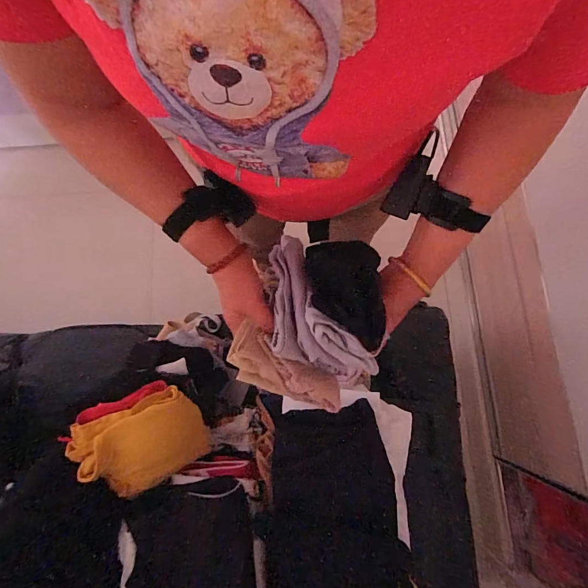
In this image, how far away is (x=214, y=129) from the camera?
0.722 feet

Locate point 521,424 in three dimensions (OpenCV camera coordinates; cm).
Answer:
(58.2, 33.4, 93.4)

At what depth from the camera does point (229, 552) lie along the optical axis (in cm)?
53.8

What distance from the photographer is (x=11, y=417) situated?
0.799 metres

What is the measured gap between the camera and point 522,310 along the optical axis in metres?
0.900

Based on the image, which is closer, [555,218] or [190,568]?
[190,568]

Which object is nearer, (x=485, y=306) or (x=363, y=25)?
(x=363, y=25)

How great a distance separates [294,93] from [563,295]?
831 millimetres

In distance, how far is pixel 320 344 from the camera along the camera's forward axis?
350mm

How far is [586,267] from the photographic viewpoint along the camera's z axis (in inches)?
28.52

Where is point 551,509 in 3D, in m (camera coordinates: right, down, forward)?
(0.678, 0.567, 0.971)

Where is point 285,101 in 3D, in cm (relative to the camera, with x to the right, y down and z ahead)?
(-0.5, -10.7, 19.4)

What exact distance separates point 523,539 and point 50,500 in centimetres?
113.9

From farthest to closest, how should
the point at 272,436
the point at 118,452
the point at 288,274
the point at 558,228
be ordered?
the point at 558,228
the point at 272,436
the point at 118,452
the point at 288,274

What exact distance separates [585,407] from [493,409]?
302 millimetres

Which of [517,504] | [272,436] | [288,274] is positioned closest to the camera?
[288,274]

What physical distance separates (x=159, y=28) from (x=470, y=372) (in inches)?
46.72

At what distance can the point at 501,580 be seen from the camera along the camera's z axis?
98.0cm

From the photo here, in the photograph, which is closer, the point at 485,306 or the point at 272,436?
the point at 272,436

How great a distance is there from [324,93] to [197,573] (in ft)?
2.087

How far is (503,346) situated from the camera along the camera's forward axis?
986 millimetres

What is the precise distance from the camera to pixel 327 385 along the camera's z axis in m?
0.398

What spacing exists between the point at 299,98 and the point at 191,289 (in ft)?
5.357
